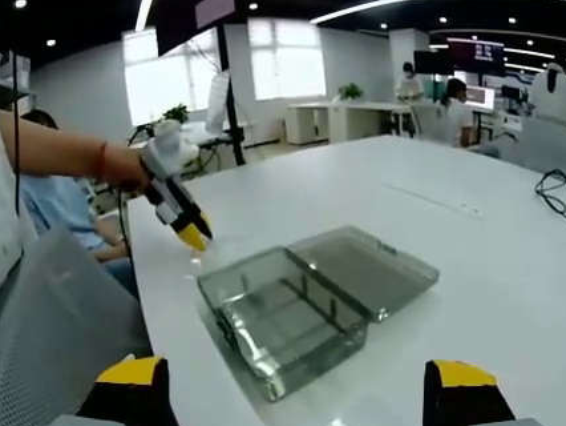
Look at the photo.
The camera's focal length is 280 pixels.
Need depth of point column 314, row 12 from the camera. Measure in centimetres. Around 475 cm
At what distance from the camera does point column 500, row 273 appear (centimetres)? Around 30 cm
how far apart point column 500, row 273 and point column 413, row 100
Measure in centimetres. Around 419 cm
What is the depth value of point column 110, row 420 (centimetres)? Around 6 cm
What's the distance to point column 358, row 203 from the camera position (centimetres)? Around 57 cm
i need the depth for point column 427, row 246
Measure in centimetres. Around 39 cm
